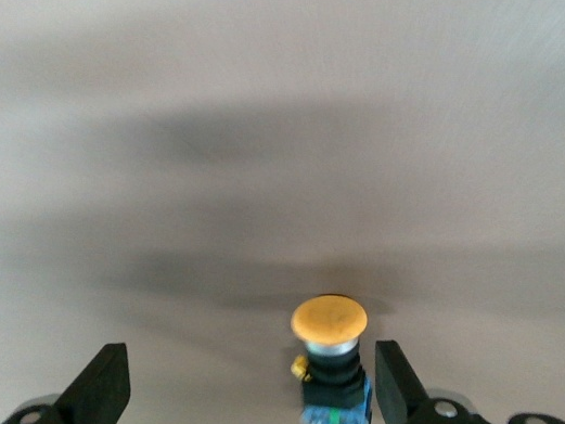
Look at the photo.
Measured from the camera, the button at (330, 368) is 22.7 centimetres away.
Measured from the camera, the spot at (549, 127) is 18.9 centimetres away.
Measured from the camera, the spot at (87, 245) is 28.6 centimetres away.
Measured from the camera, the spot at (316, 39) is 20.5 centimetres away.
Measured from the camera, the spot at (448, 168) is 20.6 centimetres away.
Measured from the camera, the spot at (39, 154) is 27.4 centimetres away.
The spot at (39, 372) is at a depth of 33.8 centimetres.
